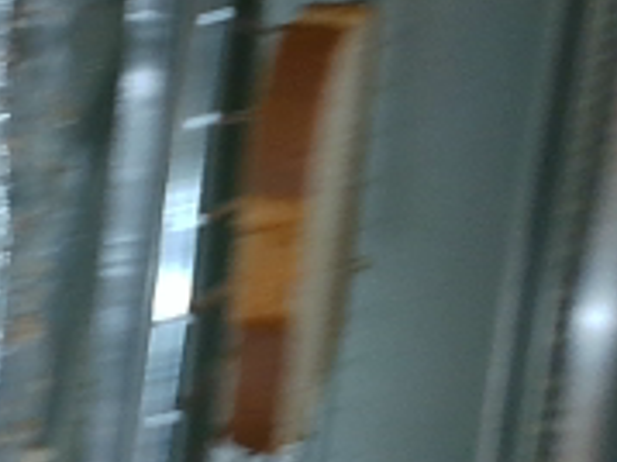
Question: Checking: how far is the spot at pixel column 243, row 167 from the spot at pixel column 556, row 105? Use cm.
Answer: Roughly 22.9 cm in a straight line.

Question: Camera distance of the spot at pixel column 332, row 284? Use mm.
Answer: It's 286 mm away.

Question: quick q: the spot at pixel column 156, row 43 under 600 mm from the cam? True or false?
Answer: True.

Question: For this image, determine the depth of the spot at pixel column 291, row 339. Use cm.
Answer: Close to 23.3 cm.

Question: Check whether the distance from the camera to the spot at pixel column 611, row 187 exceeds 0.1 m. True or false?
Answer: True.

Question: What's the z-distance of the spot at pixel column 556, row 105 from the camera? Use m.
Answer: Around 0.419 m.

